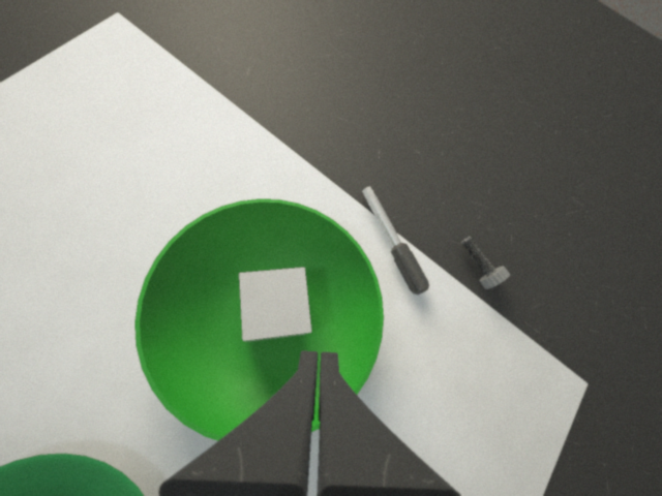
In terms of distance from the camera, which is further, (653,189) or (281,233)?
(653,189)

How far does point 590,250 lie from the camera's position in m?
0.333

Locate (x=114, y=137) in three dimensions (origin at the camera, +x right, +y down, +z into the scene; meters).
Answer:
(-0.186, -0.094, 0.281)

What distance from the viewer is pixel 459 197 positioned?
1.064 feet

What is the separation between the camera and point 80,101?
286mm

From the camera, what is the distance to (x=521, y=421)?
0.890 feet

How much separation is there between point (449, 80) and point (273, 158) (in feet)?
0.733

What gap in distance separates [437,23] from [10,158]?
1.469 feet

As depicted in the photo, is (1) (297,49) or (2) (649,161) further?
(2) (649,161)

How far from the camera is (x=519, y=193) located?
13.32 inches

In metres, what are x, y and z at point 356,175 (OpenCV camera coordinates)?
(0.024, -0.069, 0.312)

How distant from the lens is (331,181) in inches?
12.02

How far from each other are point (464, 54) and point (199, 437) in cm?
46.3

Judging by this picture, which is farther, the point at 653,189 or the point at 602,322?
the point at 653,189

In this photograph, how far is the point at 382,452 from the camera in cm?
6.8

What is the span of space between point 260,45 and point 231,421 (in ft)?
1.123

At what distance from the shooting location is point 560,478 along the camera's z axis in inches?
10.37
